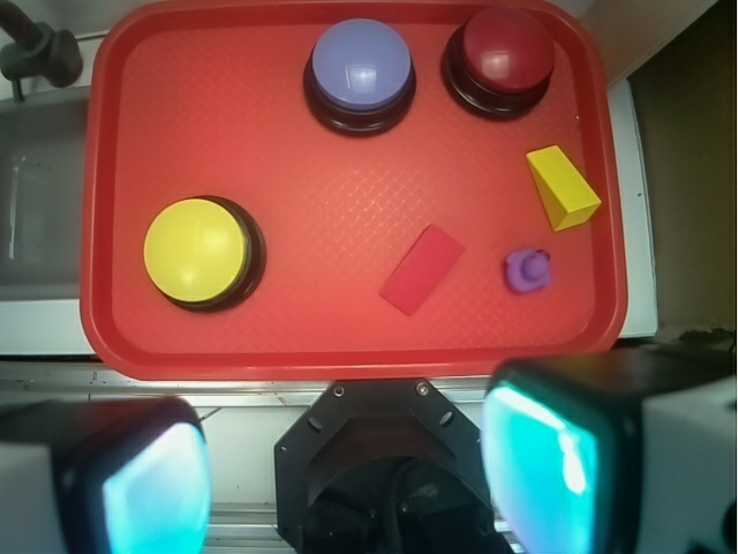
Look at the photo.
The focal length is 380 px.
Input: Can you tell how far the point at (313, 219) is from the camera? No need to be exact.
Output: 29 cm or so.
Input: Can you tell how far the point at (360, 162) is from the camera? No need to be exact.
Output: 29 cm or so.
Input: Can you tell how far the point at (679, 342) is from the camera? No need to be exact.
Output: 28 cm or so.
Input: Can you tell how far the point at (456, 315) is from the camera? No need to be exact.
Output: 28 cm or so.
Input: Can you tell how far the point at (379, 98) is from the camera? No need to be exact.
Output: 26 cm or so.
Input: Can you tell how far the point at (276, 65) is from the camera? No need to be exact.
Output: 29 cm or so.
